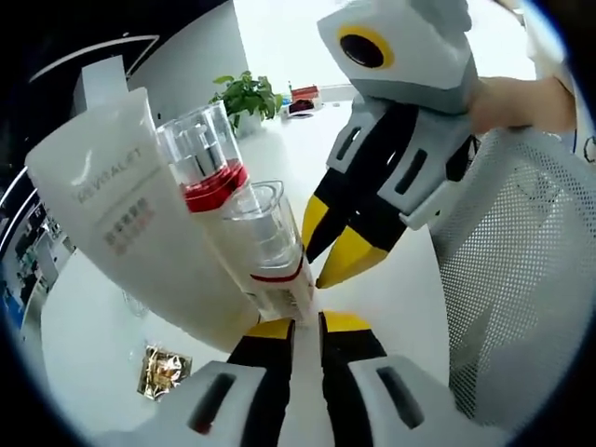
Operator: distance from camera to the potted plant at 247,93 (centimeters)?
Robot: 70 centimeters.
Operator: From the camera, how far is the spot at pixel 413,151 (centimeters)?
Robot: 8 centimeters.
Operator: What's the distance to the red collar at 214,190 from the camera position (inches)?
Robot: 3 inches.
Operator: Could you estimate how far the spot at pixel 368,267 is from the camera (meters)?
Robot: 0.10 meters.
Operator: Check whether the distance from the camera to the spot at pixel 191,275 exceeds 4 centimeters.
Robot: Yep.
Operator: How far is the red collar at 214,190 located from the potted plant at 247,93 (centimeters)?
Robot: 84 centimeters.
